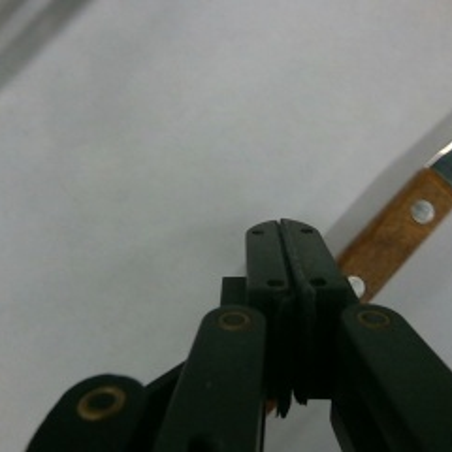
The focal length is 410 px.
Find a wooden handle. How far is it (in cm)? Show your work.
Position in the image: (394, 232)
Edges: (356, 276), (442, 181)
Size in pixels = √((442 - 356)² + (276 - 181)²) = 128 px
Actual size ≈ 3.5 cm
Depth = focal length × actual size / size in pixels = 410 × 3.5 / 128 = 11.2 cm
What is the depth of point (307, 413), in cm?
11.2
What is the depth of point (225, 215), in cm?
11.6
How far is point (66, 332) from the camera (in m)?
0.113
